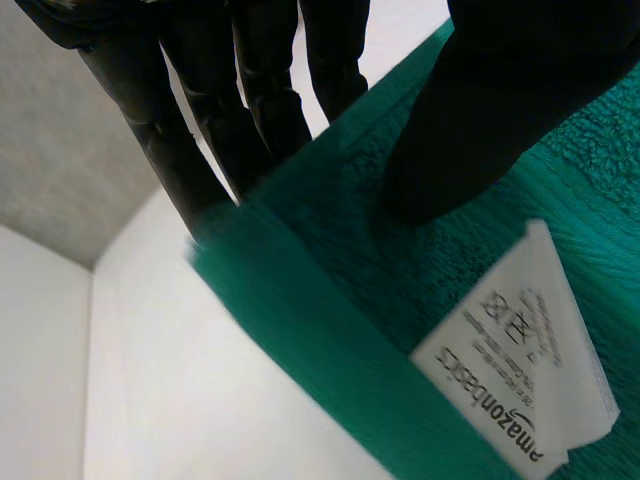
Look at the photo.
Q1. Could you check which is nearer to the camera, the point at (86, 384) or the point at (15, 201)? Tell me briefly.
A1. The point at (86, 384), it seems.

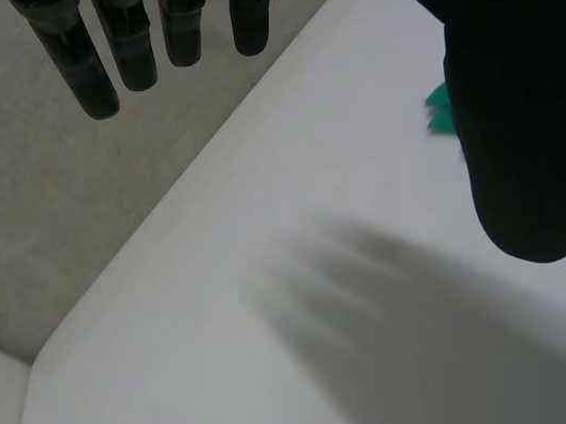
Q2. Could you check which is nearer to the camera, the point at (23, 124) or the point at (218, 48)? Tell me briefly.
A2. The point at (23, 124), it seems.

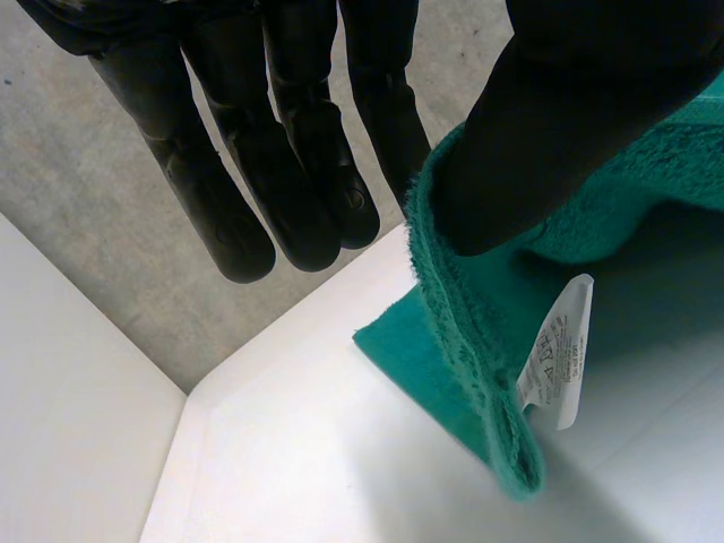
Q3. Could you check which is nearer to the camera, the point at (397, 516) or the point at (310, 423)? Tell me briefly.
A3. The point at (397, 516), it seems.

